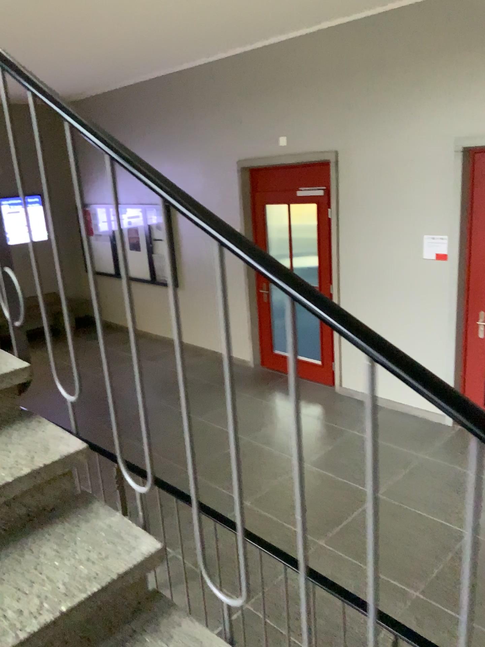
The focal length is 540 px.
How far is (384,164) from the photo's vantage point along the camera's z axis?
15.7 ft

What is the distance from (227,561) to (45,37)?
4071 mm

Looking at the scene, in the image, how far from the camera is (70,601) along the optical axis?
43.5 inches

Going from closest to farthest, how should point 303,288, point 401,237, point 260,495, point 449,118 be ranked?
point 303,288, point 260,495, point 449,118, point 401,237

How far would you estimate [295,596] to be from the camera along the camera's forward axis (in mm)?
2965

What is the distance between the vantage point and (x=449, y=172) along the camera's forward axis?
14.3 ft

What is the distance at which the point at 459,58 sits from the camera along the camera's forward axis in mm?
4117

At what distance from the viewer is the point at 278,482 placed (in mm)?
3889

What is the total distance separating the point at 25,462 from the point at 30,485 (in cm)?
6

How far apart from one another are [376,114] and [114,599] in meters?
4.52

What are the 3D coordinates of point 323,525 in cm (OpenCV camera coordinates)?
(52, 133, 342)

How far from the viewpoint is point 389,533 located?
353cm

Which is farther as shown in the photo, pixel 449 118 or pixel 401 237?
pixel 401 237

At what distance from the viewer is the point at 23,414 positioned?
61.9 inches

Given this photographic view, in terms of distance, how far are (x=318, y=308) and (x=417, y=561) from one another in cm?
299

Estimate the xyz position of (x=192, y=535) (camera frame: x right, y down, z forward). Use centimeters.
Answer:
(-22, 98, 242)

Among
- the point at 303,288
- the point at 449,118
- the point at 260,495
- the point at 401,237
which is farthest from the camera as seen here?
the point at 401,237

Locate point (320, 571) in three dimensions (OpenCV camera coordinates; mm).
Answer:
(434, 1391, 2947)

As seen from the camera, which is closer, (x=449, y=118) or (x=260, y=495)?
(x=260, y=495)

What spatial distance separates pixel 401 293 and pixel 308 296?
4315 mm

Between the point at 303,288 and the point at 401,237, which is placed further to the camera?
the point at 401,237

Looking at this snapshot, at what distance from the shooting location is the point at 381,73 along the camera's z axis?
463 centimetres

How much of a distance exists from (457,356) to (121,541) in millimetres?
4027
